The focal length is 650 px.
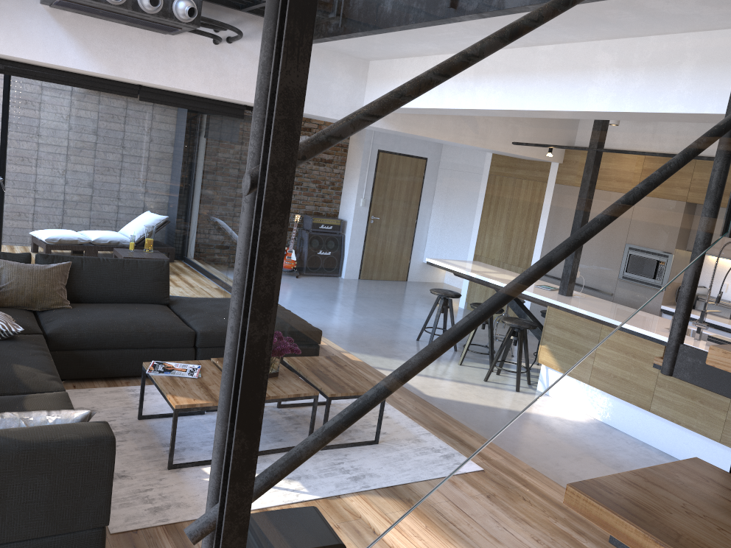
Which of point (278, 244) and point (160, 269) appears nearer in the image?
point (278, 244)

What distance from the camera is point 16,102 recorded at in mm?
6057

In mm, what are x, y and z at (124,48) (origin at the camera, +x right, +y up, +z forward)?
(-1941, 1822, 5299)

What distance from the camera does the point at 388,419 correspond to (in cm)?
75

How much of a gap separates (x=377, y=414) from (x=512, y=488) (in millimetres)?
3242

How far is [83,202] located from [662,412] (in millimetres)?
5517

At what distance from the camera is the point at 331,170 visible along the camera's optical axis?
0.64m

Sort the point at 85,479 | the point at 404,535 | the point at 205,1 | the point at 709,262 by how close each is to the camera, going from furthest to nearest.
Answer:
the point at 709,262 → the point at 205,1 → the point at 404,535 → the point at 85,479

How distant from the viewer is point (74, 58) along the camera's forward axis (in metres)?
5.13

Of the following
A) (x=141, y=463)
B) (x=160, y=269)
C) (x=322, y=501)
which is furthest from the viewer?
(x=160, y=269)

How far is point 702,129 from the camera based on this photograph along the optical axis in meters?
0.94

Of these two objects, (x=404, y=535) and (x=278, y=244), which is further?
(x=404, y=535)

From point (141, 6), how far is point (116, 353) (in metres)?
2.43

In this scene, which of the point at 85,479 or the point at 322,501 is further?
the point at 85,479

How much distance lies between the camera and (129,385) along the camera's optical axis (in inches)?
170

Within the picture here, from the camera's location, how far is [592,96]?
0.81m

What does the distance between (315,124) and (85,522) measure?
7.34 ft

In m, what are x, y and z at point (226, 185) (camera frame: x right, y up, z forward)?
(-1.42, 0.90, 6.69)

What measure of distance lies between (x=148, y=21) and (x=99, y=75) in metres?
0.85

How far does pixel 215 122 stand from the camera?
6546 millimetres

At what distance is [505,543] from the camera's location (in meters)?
3.11

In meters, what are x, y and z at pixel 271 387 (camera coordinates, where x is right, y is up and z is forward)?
(-0.09, -0.11, 0.66)

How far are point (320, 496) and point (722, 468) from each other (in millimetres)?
4992
